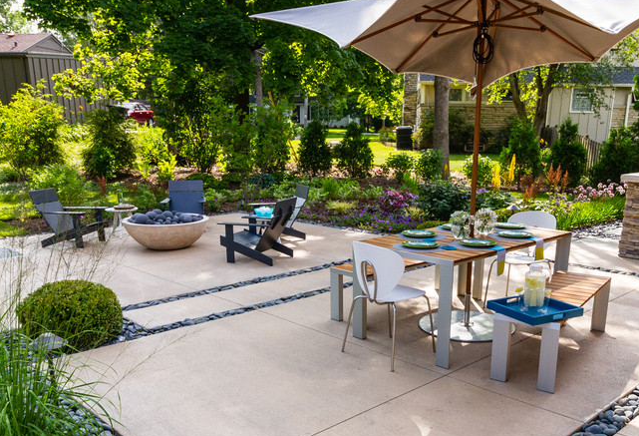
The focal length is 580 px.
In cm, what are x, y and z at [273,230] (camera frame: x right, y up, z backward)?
(-53, -18, -682)

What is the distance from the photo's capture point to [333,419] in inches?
125

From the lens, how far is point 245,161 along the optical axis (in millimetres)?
11615

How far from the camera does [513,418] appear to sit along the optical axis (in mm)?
3143

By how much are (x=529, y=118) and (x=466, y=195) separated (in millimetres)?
12887

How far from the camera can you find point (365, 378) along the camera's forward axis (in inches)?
146

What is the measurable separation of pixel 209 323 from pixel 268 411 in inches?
66.6

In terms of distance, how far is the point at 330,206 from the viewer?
10.5m

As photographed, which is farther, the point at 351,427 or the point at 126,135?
the point at 126,135

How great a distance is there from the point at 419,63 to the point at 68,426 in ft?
14.3

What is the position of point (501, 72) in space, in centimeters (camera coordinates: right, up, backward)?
(173, 135, -561)

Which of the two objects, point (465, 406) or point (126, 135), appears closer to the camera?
point (465, 406)

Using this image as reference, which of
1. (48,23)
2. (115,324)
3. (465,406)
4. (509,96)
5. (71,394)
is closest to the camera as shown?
(71,394)

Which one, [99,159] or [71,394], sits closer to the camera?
[71,394]

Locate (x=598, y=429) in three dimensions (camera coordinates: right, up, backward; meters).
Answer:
(1.56, -1.18, -3.03)

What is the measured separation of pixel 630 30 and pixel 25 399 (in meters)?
3.91

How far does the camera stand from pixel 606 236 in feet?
27.2

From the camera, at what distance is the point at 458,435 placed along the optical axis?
2.97 meters

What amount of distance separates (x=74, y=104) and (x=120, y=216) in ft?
61.8

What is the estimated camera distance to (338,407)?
10.9 feet

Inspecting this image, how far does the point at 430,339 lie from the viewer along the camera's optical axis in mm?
4407

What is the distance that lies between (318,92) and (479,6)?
404 inches

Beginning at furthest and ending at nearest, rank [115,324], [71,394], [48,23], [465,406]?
[48,23] → [115,324] → [465,406] → [71,394]
